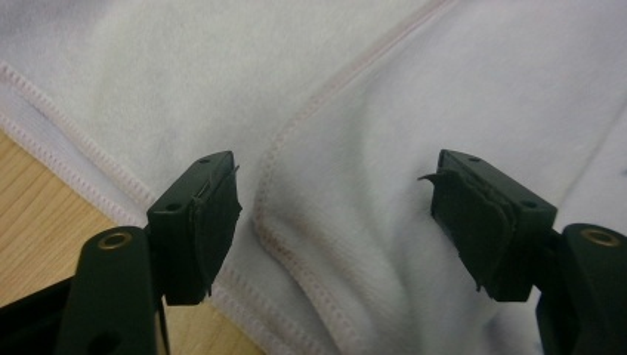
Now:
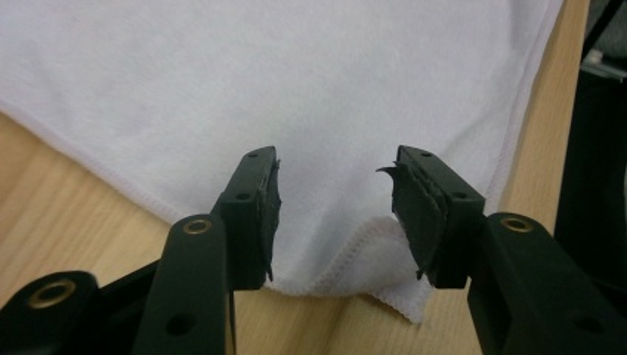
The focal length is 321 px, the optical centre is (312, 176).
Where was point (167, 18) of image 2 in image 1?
[305, 80]
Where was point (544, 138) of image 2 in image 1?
out of view
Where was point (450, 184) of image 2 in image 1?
on the gripper
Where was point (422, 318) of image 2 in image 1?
out of view
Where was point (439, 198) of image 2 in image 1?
on the gripper
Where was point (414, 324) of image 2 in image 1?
out of view
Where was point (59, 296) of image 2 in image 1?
on the gripper
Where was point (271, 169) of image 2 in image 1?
on the gripper
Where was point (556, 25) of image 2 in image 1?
out of view
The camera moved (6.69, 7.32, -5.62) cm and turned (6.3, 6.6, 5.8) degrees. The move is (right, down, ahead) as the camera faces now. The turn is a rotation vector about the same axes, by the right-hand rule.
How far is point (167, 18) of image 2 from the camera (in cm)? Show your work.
In image 1: (305, 80)
Lens distortion: small
Corrected for the turn = (305, 80) rotated by (-6.3, -6.6, -5.8) degrees = (261, 120)
Disparity in y = 120 - 18 = 102 px
Pixels from centre = 120 - 176 = -56 px
Depth = (focal length * move down - pixels from centre * move ahead) / disparity = (321 * 7.32 - (-56) * (-5.62)) / 102 = (2349.72 - 314.72) / 102 = 2035 / 102 = 20.0 cm
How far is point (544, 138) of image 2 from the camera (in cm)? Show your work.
In image 1: out of view, so can't triangulate
Depth ≈ 16.6 cm
